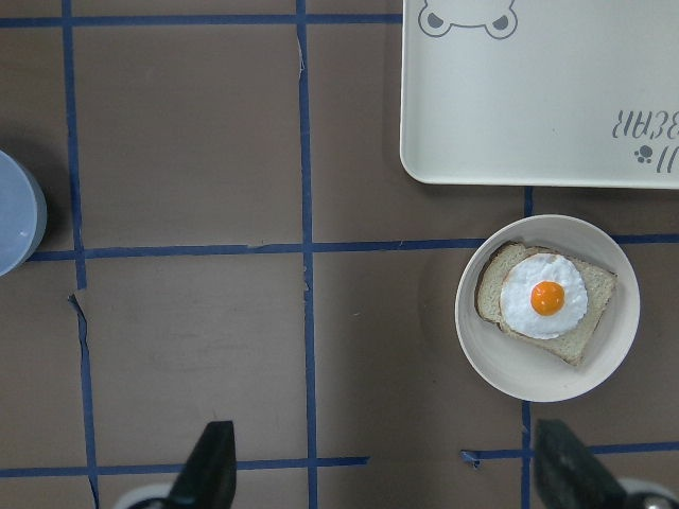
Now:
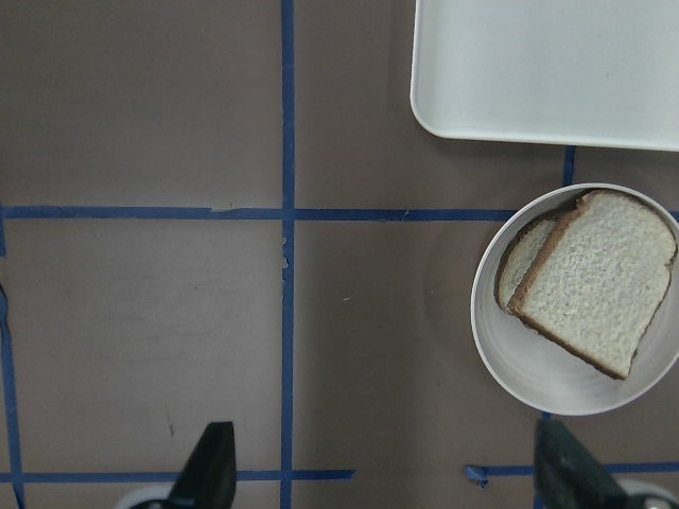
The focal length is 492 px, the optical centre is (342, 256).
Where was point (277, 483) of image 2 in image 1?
[305, 469]
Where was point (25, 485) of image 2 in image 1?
[99, 477]
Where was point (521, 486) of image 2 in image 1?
[510, 468]
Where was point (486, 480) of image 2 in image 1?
[478, 461]
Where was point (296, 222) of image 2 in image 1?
[314, 253]
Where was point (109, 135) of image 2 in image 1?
[168, 191]
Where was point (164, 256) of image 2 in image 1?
[211, 284]
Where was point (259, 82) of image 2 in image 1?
[283, 147]
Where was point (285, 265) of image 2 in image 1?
[306, 289]
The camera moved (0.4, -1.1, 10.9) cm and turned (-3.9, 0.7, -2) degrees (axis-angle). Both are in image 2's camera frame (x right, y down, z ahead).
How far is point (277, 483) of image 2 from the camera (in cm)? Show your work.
In image 1: (305, 469)
Lens distortion: small
Corrected for the turn = (305, 469) rotated by (3.9, -0.7, 2) degrees = (293, 429)
Parallax in y = 429 - 483 = -54 px
Pixels from centre = 429 - 256 = 173 px
Depth = (focal length * move down - pixels from centre * move ahead) / parallax = (492 * (-1.1) - 173 * 10.9) / (-54) = (-541.2 - 1885.7) / (-54) = -2426.9 / (-54) = 44.9 cm
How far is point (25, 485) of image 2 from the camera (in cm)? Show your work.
In image 1: (99, 477)
Lens distortion: small
Corrected for the turn = (99, 477) rotated by (3.9, -0.7, 2) degrees = (91, 431)
Parallax in x = 91 - 25 = 66 px
Pixels from centre = 91 - 342 = -251 px
Depth = (focal length * move right - pixels from centre * move ahead) / parallax = (492 * 0.4 - (-251) * 10.9) / 66 = (196.8 - (-2735.9)) / 66 = 2932.7 / 66 = 44.4 cm
